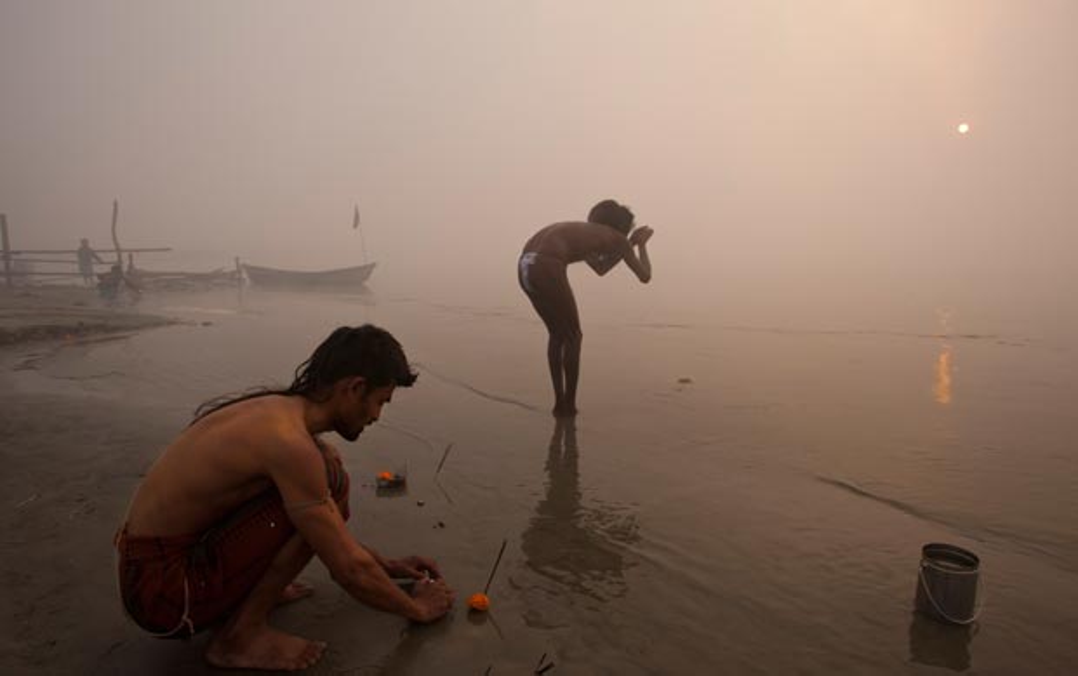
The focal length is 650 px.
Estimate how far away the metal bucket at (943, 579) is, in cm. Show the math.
Endpoints: (948, 543), (948, 624)
True size ≈ 33.2 cm
Size in the image = 624 - 543 = 81 px
Depth = focal length * true size / size in the image = 650 * 33.2 / 81 = 266.4 cm
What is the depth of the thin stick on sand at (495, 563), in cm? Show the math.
Endpoints: (506, 538), (485, 593)
True size ≈ 29.1 cm
Size in the image = sqrt((506 - 485)^2 + (593 - 538)^2) = 59 px
Depth = focal length * true size / size in the image = 650 * 29.1 / 59 = 320.6 cm
